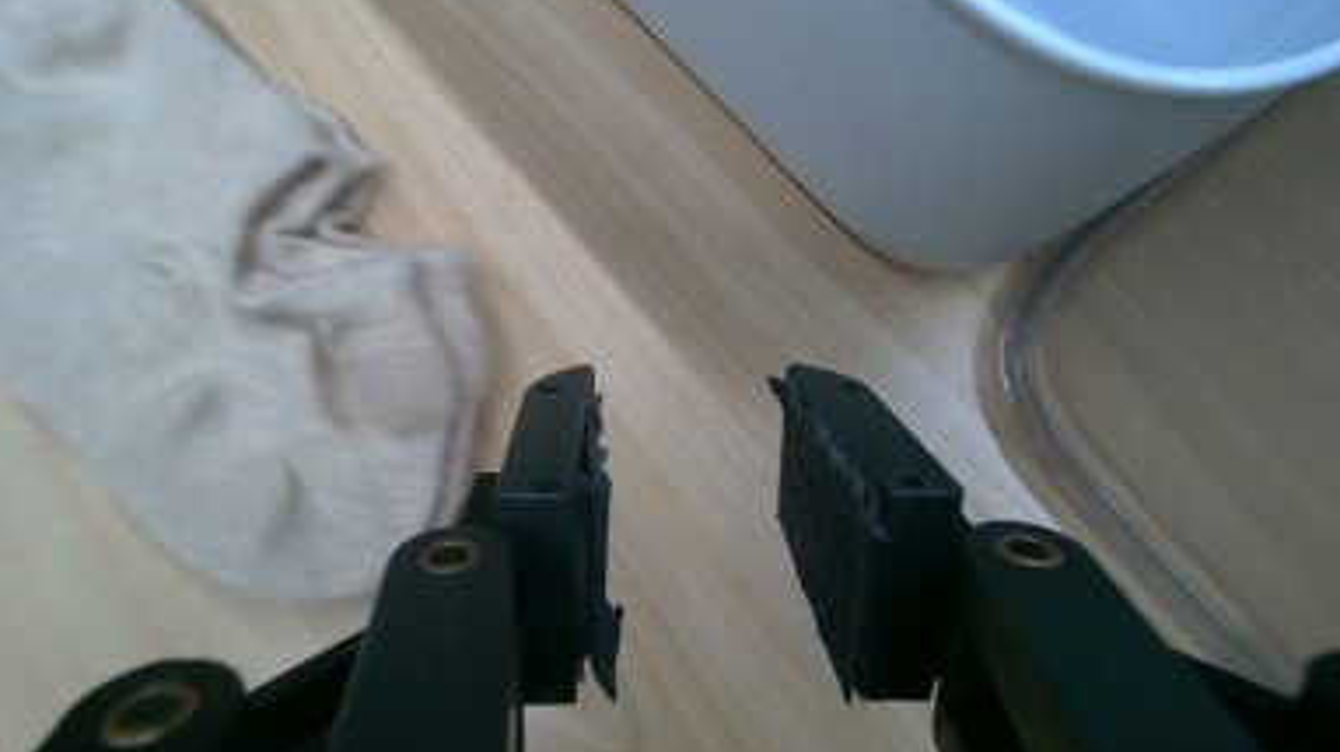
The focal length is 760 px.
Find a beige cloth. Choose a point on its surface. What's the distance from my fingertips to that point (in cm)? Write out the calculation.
Where the fingertips would meet: pixel (685, 418), depth: about 11.2 cm
Beige cloth: pixel (127, 194), depth: about 17.6 cm
Ahead = object depth - fingertip depth = 17.6 - 11.2 = 6.4 cm
Right of the fingertips: about -12.5 cm
Down from the fingertips: about -4.8 cm
Distance = sqrt(ahead^2 + right^2 + down^2) = sqrt(6.4^2 + (-12.5)^2 + (-4.8)^2) = 14.8 cm
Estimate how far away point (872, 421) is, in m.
0.08
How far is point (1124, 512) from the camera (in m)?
0.15
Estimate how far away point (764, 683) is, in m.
0.15
